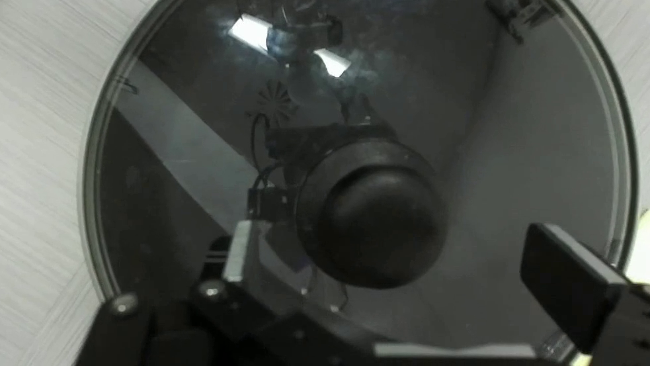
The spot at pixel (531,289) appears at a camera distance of 15.9 centimeters.
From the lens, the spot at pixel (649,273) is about 34.4 centimeters away.
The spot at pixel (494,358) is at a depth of 9.9 centimeters.
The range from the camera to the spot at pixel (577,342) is 13.6 centimeters.
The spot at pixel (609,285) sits 12.6 centimeters from the camera.
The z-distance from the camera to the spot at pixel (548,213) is 19.5 centimeters.
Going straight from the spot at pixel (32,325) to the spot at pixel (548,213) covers 32.5 centimeters.
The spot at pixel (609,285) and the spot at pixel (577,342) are 2.1 centimeters apart.
